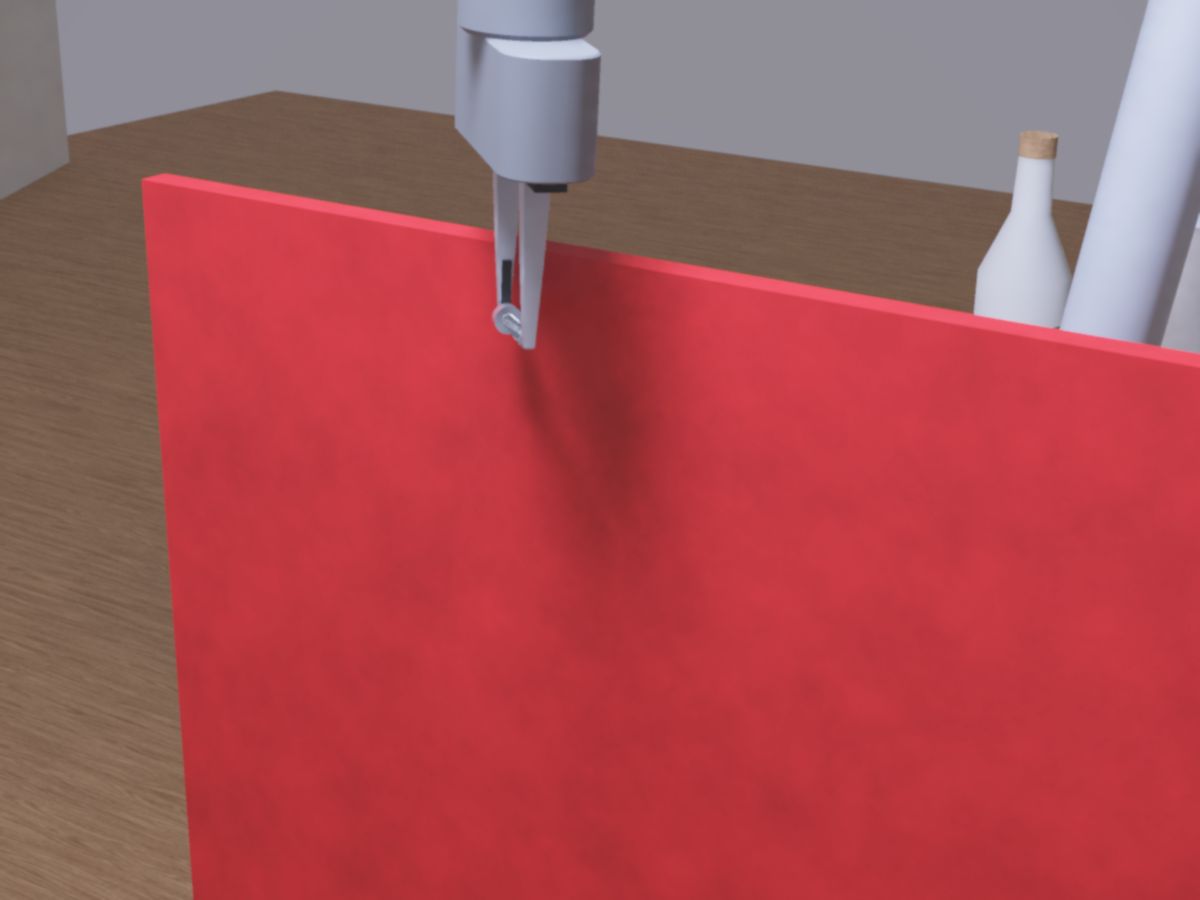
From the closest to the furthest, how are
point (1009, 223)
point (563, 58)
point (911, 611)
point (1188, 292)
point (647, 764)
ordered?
point (563, 58) < point (911, 611) < point (647, 764) < point (1188, 292) < point (1009, 223)

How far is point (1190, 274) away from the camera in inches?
50.64

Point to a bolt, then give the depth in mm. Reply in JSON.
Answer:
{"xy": [508, 320], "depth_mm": 973}

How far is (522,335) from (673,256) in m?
4.370

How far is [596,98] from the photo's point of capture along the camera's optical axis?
868 mm

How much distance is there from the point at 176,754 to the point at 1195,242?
1814mm

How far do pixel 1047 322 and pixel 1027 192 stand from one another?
10.6cm

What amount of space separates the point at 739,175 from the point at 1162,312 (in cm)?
531.4

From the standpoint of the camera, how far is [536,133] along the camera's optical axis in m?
0.859

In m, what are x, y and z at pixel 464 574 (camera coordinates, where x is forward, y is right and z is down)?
(1.089, -0.080, 0.073)

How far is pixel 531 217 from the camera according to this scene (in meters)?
0.910

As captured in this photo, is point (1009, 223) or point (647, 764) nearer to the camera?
point (647, 764)

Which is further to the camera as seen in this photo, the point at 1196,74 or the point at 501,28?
the point at 1196,74

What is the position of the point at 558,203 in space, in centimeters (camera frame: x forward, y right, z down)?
(584.8, -13.1, -77.7)

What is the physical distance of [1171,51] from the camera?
0.982 metres

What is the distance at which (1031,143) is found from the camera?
147.4 centimetres

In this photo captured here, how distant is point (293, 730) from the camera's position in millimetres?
1207

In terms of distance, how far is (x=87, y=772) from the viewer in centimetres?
261.3
